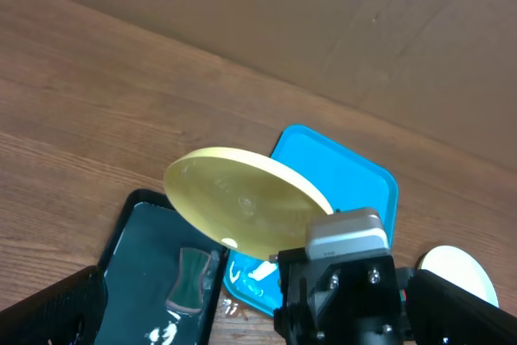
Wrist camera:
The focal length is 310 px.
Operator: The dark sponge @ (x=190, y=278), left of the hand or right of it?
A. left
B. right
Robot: A
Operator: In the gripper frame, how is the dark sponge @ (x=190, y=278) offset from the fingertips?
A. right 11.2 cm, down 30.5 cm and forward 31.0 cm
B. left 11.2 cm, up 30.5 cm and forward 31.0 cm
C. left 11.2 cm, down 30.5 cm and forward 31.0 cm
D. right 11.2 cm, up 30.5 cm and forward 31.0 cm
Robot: C
